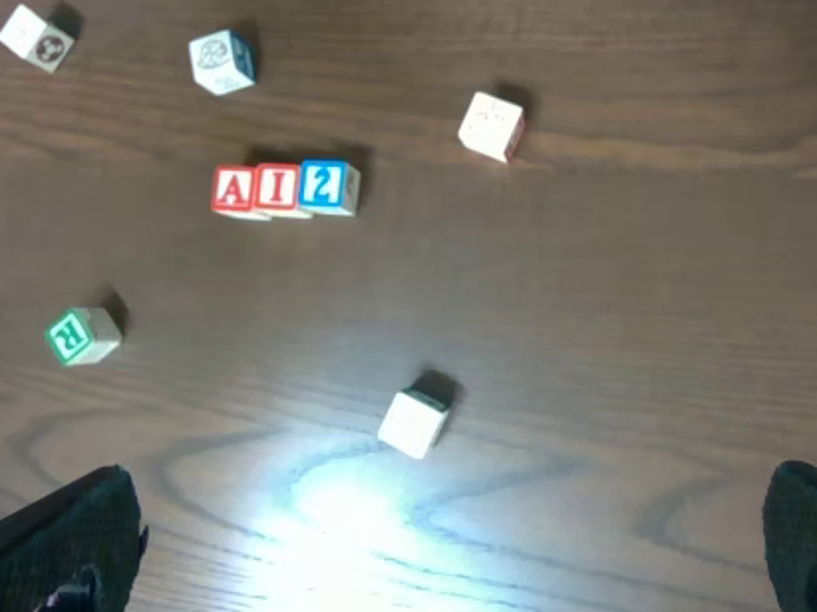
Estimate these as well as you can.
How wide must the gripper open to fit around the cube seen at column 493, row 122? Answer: Best guess: 4 cm.
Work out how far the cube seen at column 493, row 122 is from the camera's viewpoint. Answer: Depth: 39 cm.
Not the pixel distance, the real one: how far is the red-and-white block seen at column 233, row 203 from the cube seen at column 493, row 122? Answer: 17 cm
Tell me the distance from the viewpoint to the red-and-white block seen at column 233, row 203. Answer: The red-and-white block seen at column 233, row 203 sits about 42 cm away.
